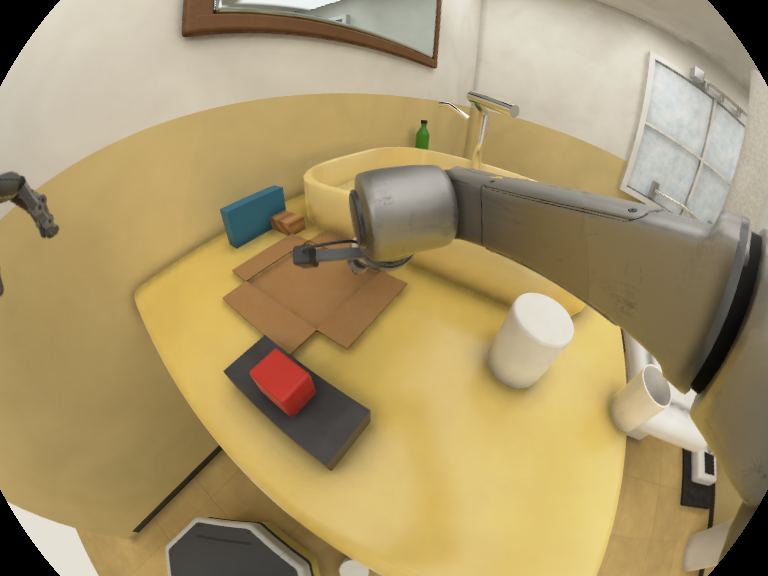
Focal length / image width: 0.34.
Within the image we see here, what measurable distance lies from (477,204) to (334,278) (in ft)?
1.186

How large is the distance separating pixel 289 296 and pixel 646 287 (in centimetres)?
47.0

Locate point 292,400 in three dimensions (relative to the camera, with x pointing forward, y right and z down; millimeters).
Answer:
(236, -92, 114)

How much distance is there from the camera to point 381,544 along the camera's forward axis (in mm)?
179

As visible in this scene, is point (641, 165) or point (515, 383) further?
point (641, 165)

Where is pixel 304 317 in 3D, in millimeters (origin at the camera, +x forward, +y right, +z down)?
(413, -130, 48)

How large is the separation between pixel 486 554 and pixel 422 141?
1.487 metres

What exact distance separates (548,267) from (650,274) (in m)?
0.060

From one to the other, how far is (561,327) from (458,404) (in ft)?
0.553

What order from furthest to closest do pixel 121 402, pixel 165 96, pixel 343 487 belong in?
1. pixel 121 402
2. pixel 165 96
3. pixel 343 487

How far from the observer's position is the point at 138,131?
299 mm

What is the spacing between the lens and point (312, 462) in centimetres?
24.8

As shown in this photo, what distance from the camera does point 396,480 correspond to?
0.781ft

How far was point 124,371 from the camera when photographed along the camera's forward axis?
0.434 meters

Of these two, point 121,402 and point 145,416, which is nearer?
point 121,402

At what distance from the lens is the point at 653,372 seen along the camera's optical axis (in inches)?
9.56

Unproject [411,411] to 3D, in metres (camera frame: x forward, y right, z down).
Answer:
(0.307, 0.035, 0.157)

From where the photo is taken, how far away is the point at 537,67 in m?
1.299

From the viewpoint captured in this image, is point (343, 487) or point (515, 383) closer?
point (343, 487)

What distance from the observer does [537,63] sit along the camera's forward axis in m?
1.276

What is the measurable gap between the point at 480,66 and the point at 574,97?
827mm

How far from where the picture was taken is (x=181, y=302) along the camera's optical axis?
0.419 meters

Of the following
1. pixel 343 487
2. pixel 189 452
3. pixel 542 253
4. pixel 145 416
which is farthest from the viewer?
pixel 189 452
